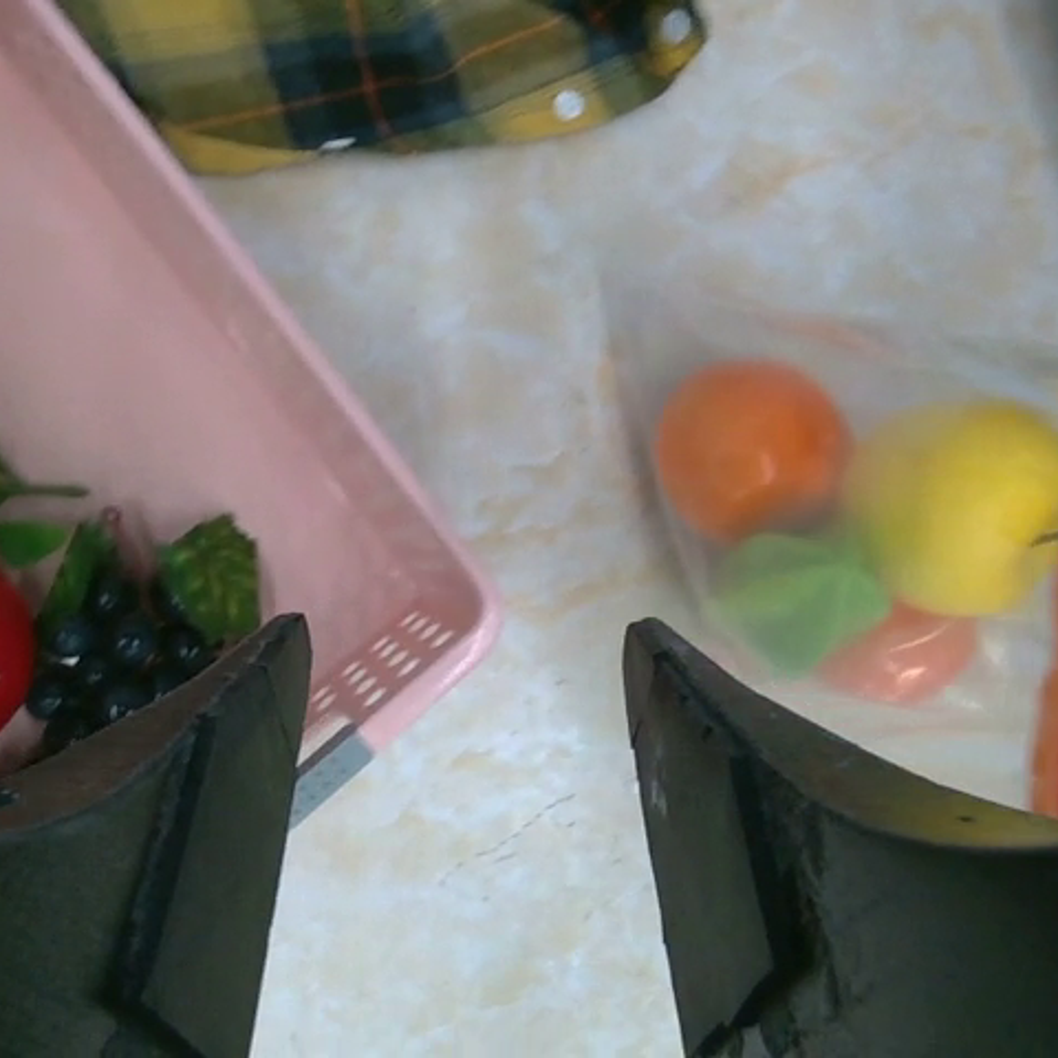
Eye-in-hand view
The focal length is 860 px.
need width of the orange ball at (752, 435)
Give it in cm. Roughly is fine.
7 cm
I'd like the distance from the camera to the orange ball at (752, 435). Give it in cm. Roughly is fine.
33 cm
